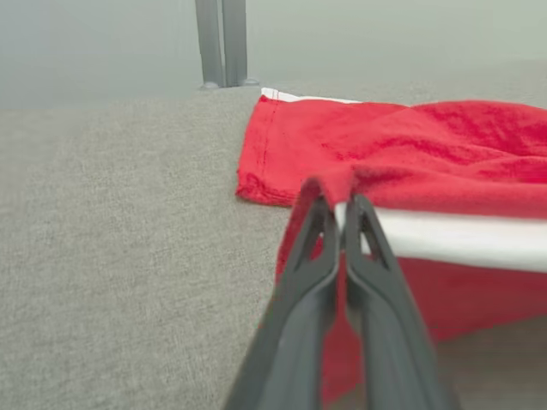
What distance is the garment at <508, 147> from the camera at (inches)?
12 inches or so.

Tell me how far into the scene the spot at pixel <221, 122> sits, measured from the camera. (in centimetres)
Somewhere near 36 centimetres.

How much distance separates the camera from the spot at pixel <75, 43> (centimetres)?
It's 63 centimetres away.

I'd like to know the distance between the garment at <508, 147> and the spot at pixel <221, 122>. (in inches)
Close to 9 inches.

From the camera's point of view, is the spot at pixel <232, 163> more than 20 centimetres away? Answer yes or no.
yes

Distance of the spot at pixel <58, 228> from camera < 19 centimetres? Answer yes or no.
no

